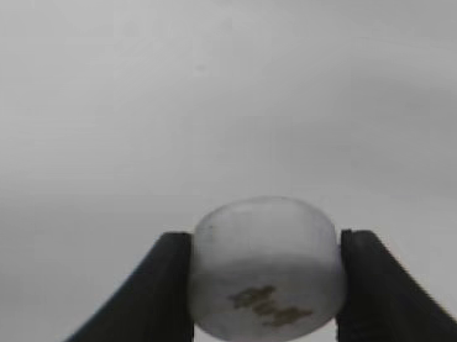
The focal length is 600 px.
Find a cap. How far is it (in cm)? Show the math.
Pixel: (268, 268)
Opposite edges: (190, 271), (343, 271)
Size in the image = 343 - 190 = 153 px
Real size: about 2.6 cm
Depth = focal length * real size / size in the image = 600 * 2.6 / 153 = 10.2 cm
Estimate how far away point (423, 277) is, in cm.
34.5
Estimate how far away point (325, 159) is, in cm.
31.2
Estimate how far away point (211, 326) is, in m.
0.11
